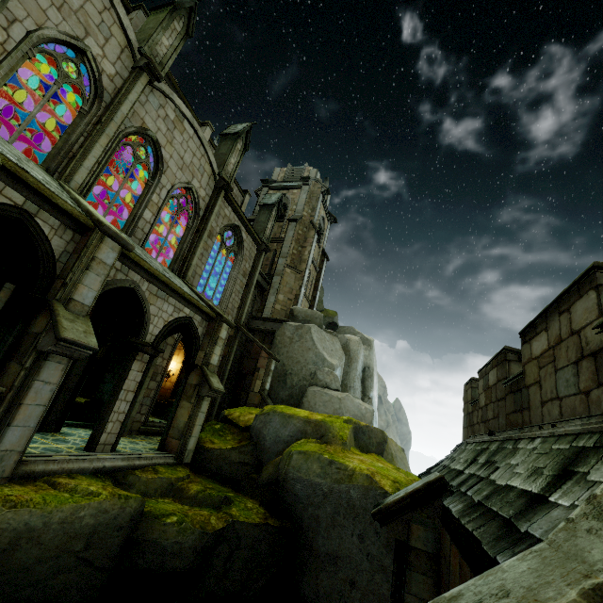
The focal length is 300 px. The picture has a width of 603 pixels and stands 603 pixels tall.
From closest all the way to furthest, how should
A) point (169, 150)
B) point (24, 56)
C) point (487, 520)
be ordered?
point (487, 520) → point (24, 56) → point (169, 150)

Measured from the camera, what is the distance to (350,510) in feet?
26.9

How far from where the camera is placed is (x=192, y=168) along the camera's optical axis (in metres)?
15.0

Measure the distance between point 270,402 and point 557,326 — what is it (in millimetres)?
14782

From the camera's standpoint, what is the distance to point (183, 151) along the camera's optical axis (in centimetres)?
1430

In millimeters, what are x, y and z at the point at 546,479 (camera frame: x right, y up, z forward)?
(2623, -1898, 3223)

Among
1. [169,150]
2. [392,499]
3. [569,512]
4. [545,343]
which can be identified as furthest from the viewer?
[169,150]

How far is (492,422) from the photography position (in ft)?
24.2

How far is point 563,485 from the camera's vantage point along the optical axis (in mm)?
2826

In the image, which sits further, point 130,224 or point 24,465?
point 130,224

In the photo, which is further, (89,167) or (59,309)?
(89,167)

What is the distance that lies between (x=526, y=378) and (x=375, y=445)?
800cm

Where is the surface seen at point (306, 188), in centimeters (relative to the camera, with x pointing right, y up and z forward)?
(48, 1039, 2781)

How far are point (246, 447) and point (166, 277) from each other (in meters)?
7.15

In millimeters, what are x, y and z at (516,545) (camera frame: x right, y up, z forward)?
(1789, -2024, 2506)

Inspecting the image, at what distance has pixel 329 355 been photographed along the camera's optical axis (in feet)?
67.1

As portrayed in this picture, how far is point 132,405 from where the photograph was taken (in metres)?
9.52

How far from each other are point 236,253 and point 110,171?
10835 millimetres

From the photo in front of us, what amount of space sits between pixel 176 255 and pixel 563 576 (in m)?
15.5

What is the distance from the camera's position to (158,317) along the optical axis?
33.6 ft

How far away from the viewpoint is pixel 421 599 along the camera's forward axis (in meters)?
4.80

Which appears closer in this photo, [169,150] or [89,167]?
[89,167]

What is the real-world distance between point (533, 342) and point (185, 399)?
11.0m
